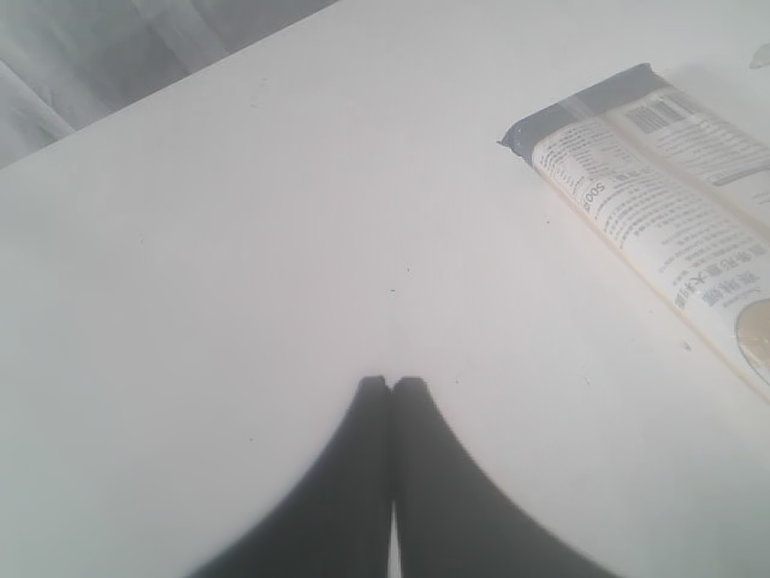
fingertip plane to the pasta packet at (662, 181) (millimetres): 159
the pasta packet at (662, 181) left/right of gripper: right
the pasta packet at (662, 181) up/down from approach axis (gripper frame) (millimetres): 13 up
